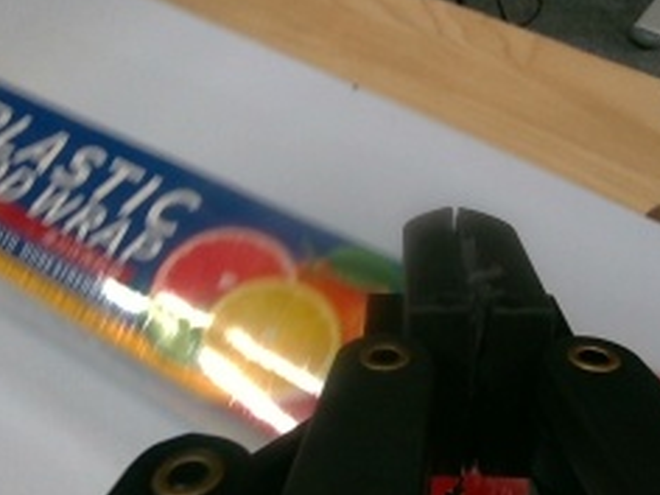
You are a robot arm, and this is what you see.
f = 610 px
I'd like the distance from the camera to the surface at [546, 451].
about 7.4 centimeters
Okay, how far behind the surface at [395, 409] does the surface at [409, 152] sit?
about 17.1 centimeters
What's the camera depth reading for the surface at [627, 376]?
about 6.8 centimeters
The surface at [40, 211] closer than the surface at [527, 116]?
yes
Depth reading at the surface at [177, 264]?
about 15.2 centimeters
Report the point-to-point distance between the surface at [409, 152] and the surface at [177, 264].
about 11.6 centimeters
